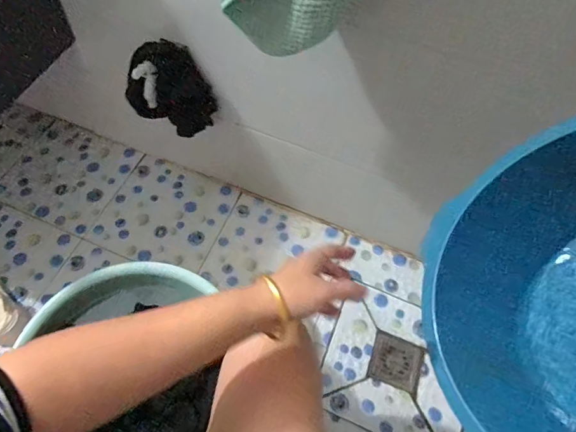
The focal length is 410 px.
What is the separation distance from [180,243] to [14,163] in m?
0.542

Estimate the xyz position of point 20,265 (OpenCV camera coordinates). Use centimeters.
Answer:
(-64.2, 12.0, 92.4)

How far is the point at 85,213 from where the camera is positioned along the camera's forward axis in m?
1.011

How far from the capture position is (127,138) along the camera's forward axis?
113.8 centimetres

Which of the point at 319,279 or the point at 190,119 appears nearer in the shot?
the point at 319,279

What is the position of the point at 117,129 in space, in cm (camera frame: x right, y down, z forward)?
(-49.6, -25.2, 114.2)

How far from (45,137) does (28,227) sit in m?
0.305

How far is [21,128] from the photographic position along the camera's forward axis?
3.515ft

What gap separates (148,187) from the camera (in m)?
1.064

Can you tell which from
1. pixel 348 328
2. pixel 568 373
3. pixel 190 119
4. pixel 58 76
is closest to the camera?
pixel 568 373

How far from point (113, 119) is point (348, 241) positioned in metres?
0.755

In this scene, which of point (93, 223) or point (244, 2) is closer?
point (244, 2)

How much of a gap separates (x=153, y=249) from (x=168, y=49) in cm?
47.5

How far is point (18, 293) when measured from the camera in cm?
88.7

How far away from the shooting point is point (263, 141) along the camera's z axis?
1.110m

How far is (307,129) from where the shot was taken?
1095 millimetres

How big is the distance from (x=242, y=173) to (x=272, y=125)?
0.508 feet

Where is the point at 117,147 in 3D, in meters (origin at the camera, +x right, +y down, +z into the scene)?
(-0.488, -0.197, 1.124)

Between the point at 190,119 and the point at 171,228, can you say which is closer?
the point at 190,119

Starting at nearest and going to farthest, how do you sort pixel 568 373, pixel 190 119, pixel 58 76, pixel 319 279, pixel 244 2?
pixel 319 279 → pixel 244 2 → pixel 568 373 → pixel 190 119 → pixel 58 76

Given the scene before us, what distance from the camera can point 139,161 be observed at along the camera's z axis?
1108 mm

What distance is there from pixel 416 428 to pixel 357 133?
67.0 cm

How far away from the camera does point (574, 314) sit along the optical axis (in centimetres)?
55.2
